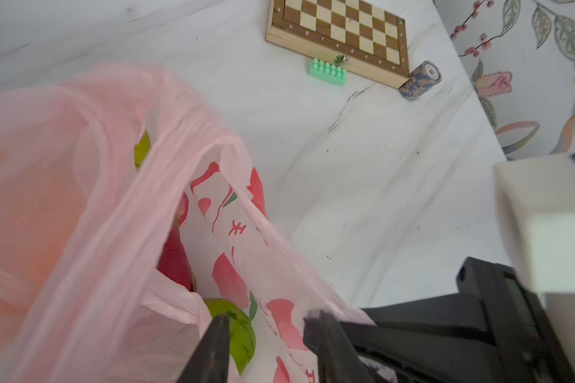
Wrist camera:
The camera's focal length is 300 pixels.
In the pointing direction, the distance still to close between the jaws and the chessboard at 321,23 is 43.1 centimeters.
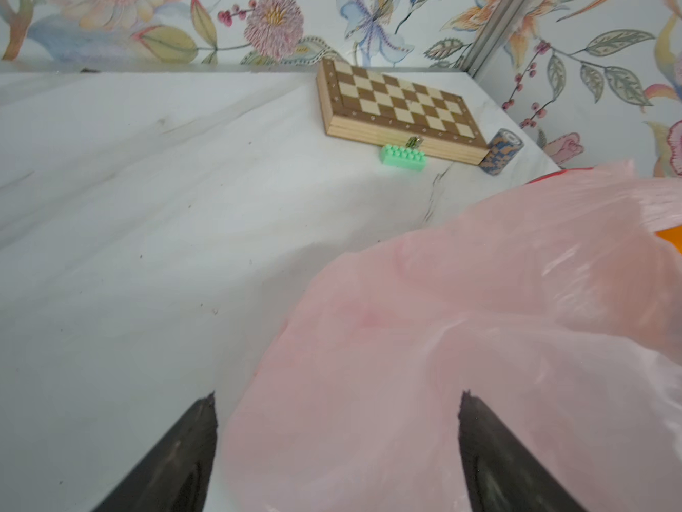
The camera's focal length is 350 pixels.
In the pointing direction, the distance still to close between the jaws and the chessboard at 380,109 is 40.2 centimeters.
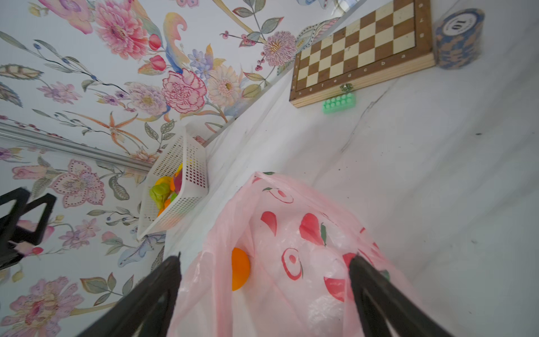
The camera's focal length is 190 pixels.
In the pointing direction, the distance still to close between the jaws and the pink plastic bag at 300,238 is 18.6 centimeters.
